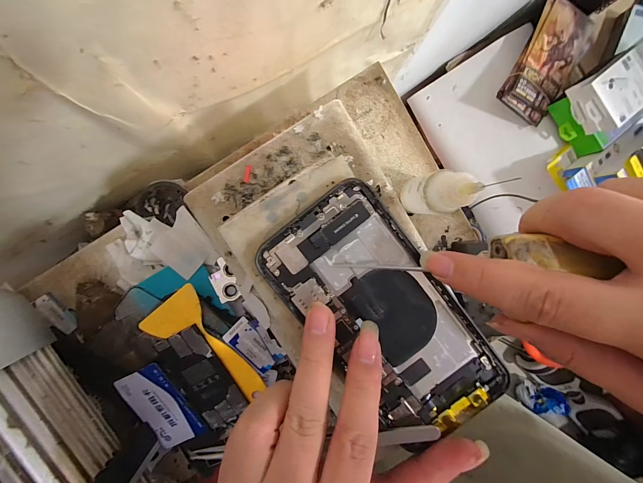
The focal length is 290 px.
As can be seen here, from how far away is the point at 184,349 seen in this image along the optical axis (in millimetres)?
261

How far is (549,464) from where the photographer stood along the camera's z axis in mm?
240

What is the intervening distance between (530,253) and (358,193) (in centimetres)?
8.4

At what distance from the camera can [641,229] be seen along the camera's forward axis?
0.337ft

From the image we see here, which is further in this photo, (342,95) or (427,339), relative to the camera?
(342,95)

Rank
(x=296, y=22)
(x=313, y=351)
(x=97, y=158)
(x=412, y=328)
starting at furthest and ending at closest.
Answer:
1. (x=97, y=158)
2. (x=296, y=22)
3. (x=412, y=328)
4. (x=313, y=351)

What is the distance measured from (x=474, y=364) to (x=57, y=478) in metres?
0.29

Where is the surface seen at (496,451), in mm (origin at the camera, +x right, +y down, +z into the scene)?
(161, 194, 268)

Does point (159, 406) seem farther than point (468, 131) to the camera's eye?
No

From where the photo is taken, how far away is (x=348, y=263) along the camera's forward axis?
0.16m

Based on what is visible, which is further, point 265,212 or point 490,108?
point 490,108

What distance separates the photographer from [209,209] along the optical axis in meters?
0.21

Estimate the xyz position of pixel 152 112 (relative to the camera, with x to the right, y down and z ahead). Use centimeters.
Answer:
(-14.9, -11.4, 25.7)

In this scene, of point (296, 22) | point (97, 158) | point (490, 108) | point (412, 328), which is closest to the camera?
point (412, 328)

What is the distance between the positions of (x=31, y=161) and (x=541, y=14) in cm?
88.9

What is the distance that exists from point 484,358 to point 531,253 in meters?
0.07

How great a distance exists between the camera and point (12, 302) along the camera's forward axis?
8.69 inches

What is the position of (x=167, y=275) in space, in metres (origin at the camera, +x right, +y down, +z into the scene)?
(-0.147, 0.032, 0.276)

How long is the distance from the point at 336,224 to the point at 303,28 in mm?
222

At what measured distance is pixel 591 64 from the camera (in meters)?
0.72

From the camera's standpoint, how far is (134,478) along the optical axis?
0.785ft

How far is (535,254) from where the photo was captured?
0.13 m

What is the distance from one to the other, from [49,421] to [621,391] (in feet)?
1.12
